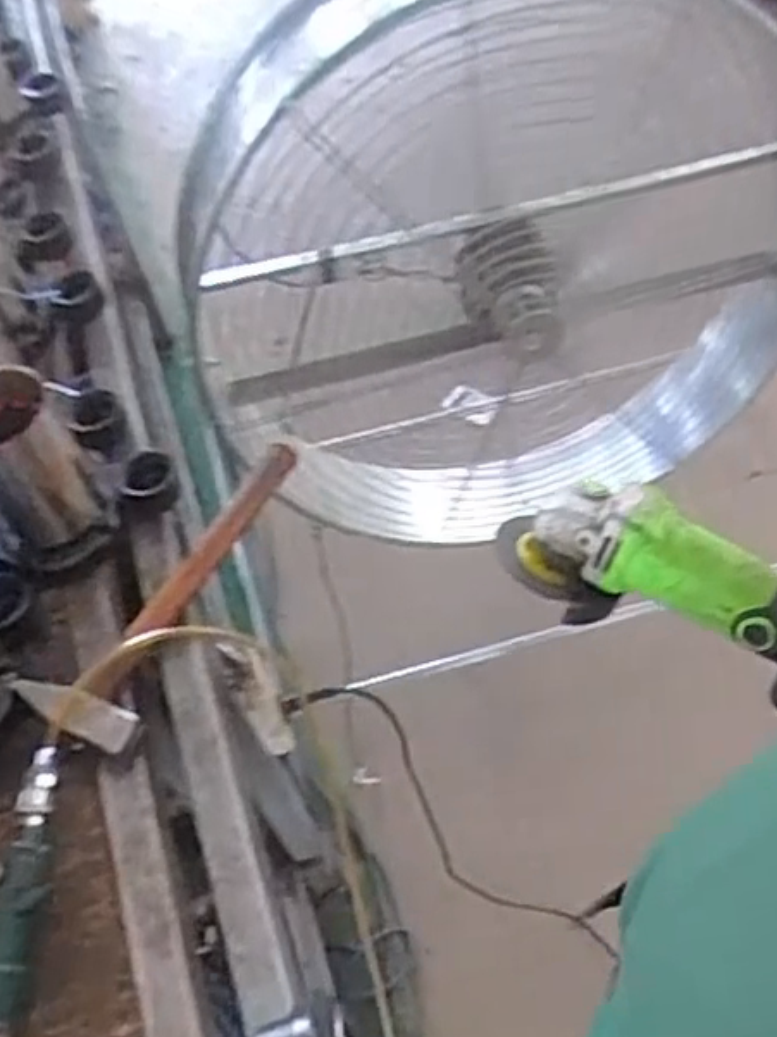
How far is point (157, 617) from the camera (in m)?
0.879
